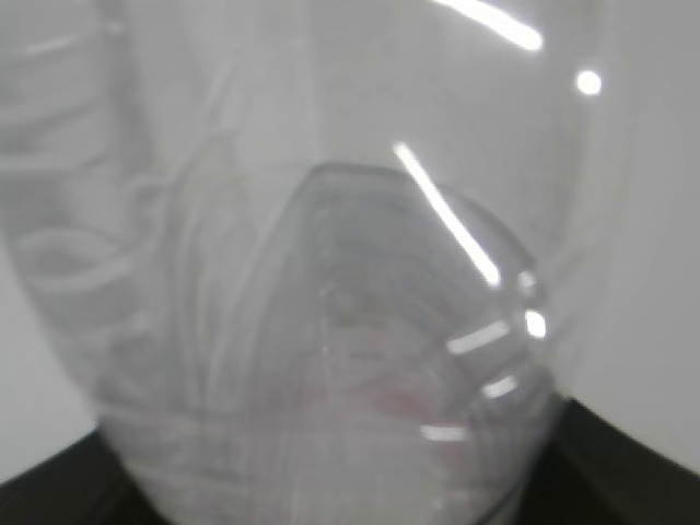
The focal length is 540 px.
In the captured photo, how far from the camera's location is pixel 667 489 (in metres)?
0.065

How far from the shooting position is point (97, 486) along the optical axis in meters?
0.066

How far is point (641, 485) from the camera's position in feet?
0.215

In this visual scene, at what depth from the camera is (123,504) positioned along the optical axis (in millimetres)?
63

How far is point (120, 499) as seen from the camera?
0.209 feet

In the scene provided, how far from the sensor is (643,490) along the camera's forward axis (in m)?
0.064

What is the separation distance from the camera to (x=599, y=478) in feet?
0.221
